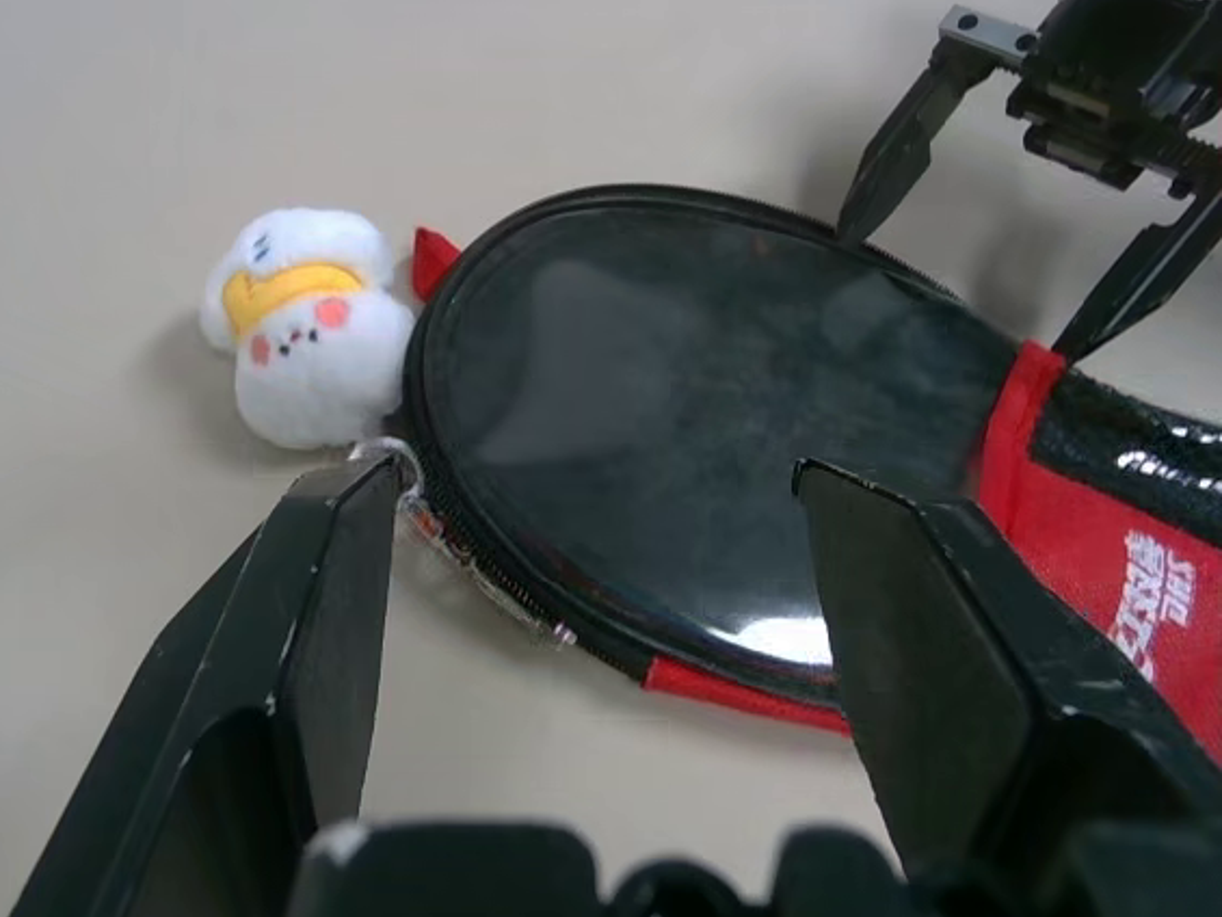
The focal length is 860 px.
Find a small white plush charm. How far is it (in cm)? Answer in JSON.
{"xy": [301, 306], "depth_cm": 19.6}
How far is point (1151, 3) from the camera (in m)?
0.226
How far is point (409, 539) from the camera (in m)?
0.212
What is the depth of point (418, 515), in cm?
20.9
